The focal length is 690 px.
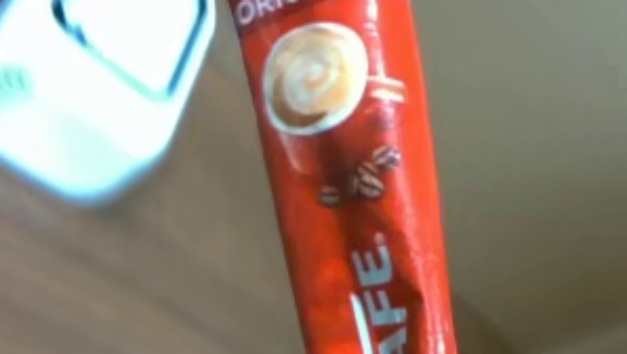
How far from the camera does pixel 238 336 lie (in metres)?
0.430

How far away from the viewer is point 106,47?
0.330 metres

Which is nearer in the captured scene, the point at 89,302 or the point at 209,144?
the point at 89,302

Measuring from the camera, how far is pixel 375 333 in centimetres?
8.3

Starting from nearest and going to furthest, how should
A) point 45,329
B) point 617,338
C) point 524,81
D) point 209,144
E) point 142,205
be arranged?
point 45,329 < point 142,205 < point 209,144 < point 524,81 < point 617,338

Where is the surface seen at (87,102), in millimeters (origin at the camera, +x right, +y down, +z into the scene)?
(-96, -32, 321)

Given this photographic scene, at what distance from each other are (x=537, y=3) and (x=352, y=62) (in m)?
0.476

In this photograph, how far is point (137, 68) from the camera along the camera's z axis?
34.2 cm

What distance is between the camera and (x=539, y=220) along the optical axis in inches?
27.96

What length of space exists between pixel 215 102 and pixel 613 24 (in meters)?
0.322

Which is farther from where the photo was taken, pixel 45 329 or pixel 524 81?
pixel 524 81

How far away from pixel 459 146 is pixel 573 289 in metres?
0.318

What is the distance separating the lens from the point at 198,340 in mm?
399

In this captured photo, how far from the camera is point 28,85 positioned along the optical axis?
311 millimetres

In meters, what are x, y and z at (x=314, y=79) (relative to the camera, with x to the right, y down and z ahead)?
(0.001, -0.012, 0.085)

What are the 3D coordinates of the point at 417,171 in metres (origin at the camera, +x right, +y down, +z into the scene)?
(0.013, -0.001, 0.083)

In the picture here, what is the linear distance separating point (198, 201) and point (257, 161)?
97mm

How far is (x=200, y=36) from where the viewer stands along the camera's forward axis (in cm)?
38.0

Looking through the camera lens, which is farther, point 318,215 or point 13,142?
point 13,142

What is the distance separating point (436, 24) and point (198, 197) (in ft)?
0.736

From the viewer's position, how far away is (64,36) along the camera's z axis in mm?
314

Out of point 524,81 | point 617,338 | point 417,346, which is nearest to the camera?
point 417,346

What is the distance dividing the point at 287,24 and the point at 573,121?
1.887 feet
